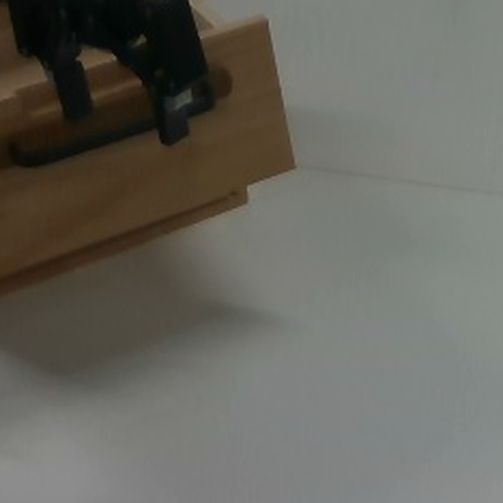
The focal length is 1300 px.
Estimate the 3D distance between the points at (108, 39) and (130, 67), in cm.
2.2
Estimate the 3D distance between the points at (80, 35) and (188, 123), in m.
0.089
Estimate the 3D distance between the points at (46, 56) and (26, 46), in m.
0.018
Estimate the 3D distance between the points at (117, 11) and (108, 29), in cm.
1.3
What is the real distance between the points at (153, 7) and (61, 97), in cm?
13.8
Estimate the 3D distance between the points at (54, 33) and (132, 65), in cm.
6.7
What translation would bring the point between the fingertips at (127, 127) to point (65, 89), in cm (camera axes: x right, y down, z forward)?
-4.3, -2.7, 0.3
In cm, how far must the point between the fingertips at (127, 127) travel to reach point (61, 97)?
5.2
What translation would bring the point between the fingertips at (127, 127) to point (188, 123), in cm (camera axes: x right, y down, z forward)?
4.7, 0.0, -3.2
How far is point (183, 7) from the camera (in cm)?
81.2
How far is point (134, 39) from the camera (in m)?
0.840
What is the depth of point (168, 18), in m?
0.803
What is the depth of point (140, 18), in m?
0.833
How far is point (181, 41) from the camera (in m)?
0.814
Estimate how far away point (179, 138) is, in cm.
86.4
